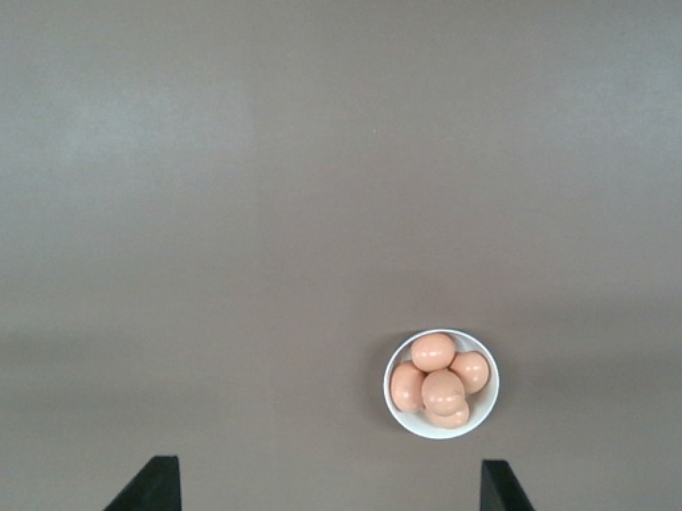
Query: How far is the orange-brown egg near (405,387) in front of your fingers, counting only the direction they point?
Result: 35.2 cm more.
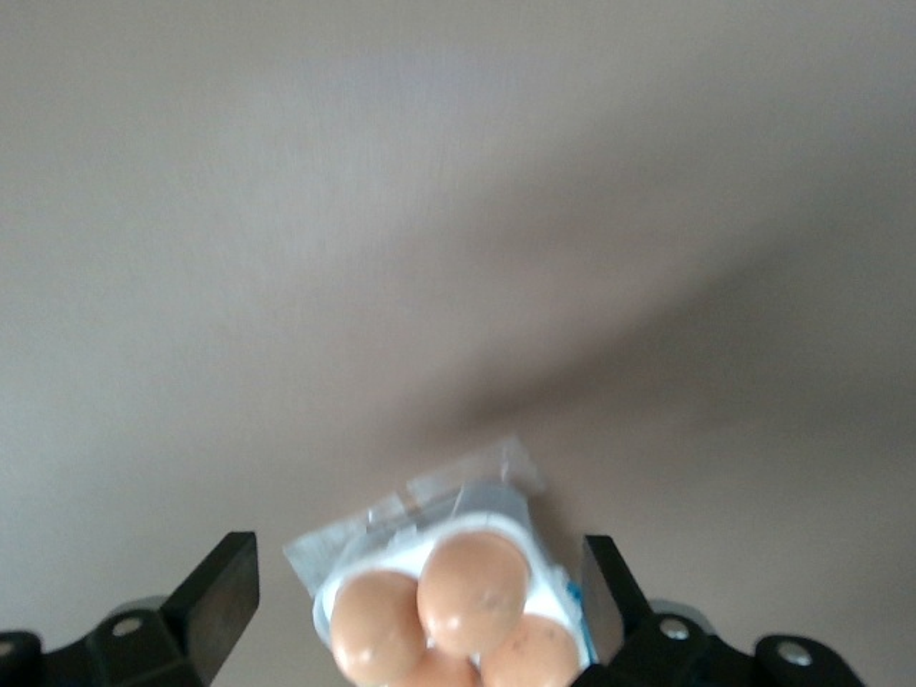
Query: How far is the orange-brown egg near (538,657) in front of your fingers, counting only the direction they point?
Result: 3.8 cm more.
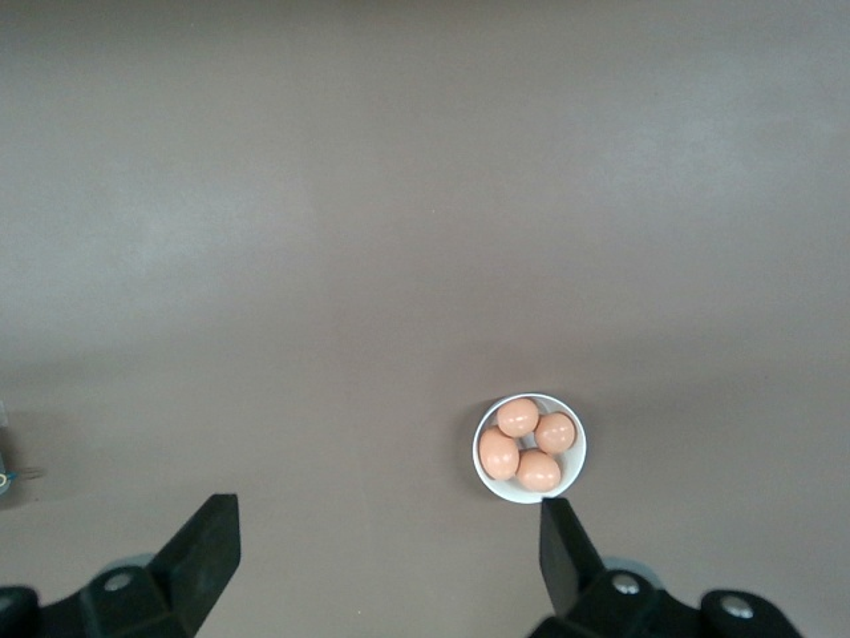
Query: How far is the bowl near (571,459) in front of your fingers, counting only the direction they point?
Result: 37.0 cm more.
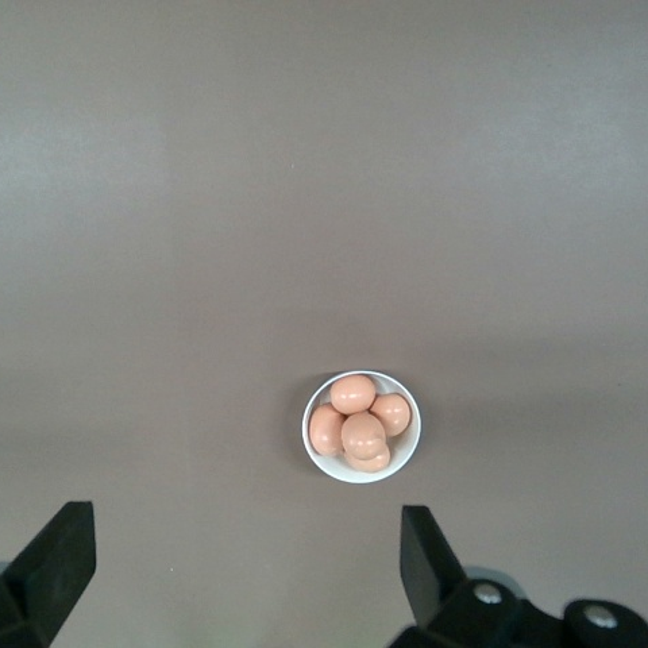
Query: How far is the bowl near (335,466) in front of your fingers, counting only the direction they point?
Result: 35.8 cm more.
